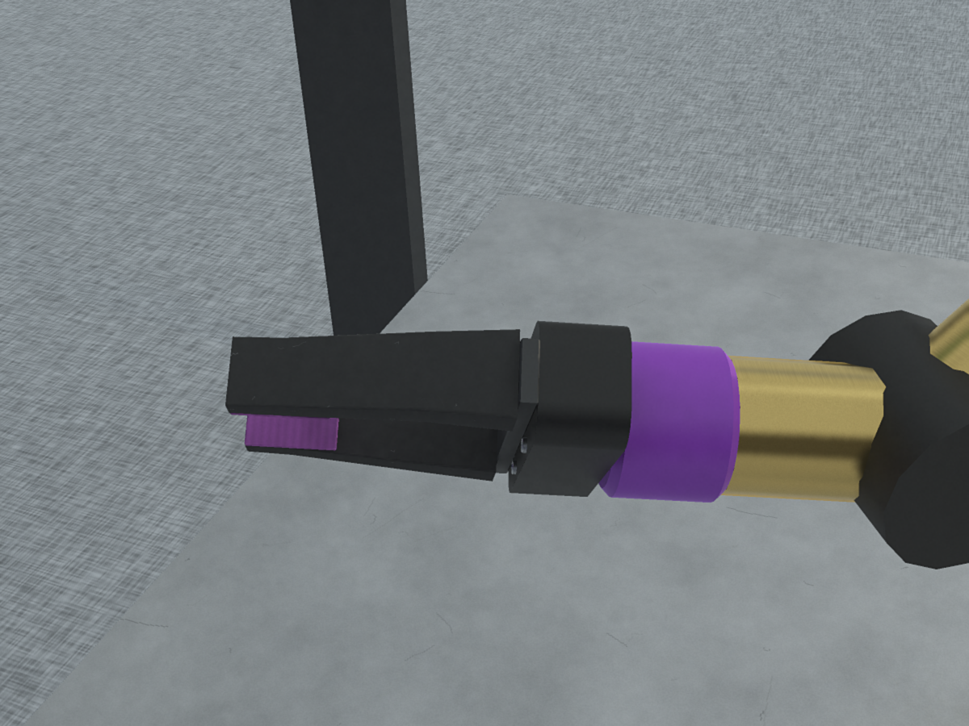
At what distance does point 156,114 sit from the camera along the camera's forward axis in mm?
3072

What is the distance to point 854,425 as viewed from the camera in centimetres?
40.5

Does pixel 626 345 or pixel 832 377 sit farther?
pixel 832 377

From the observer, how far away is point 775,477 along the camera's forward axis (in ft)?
1.343

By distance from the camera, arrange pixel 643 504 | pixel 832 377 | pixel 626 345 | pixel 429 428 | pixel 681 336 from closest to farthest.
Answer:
pixel 626 345 < pixel 832 377 < pixel 429 428 < pixel 643 504 < pixel 681 336

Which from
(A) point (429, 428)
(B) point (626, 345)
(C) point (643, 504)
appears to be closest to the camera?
(B) point (626, 345)

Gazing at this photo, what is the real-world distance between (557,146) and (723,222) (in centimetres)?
51.0

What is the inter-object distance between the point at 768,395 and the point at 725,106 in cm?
266.9

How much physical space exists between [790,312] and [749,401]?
0.536 metres

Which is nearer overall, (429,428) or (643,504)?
(429,428)

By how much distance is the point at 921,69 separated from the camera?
3103mm

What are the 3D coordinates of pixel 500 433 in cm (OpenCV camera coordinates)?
(0.6, 2.5, 43.8)

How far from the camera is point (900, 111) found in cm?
288.6

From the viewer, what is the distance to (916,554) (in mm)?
412

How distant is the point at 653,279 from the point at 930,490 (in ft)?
1.910

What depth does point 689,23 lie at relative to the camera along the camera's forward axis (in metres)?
3.474

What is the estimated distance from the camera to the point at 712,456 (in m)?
0.401

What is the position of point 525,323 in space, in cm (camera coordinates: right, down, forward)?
(3.1, -3.0, 92.3)

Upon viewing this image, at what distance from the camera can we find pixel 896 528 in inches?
15.86

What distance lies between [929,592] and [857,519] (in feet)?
0.216

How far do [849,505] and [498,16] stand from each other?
3074 millimetres

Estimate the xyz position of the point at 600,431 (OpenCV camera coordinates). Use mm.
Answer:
(35, 21, 375)
